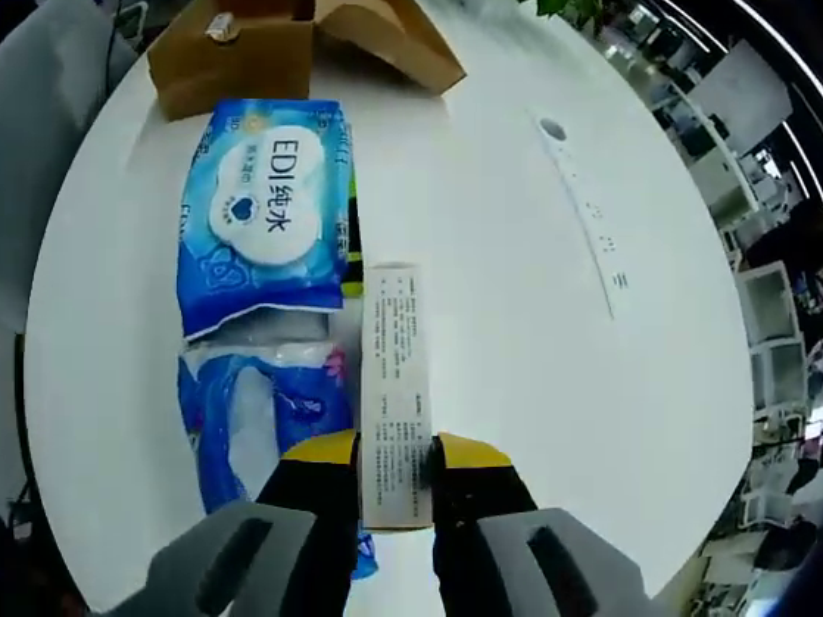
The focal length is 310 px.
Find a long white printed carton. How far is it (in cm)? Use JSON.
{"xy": [393, 388], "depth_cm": 11.7}
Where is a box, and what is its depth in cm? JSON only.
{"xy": [277, 36], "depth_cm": 18.0}
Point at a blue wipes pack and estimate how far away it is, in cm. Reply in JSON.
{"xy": [268, 226], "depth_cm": 17.1}
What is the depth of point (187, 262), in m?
0.155
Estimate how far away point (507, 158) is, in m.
0.287
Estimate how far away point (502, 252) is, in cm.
24.3
